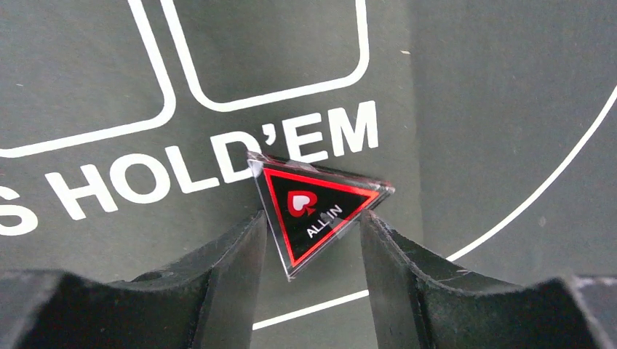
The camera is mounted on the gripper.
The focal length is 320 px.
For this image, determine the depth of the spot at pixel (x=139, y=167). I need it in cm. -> 12.8 centimetres
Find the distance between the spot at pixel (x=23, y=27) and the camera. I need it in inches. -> 4.0 inches
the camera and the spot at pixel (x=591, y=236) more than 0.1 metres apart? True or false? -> True
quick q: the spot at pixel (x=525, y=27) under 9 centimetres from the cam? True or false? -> False
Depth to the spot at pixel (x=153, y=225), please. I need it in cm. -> 14.1 centimetres
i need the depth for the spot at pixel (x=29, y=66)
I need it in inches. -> 4.1 inches
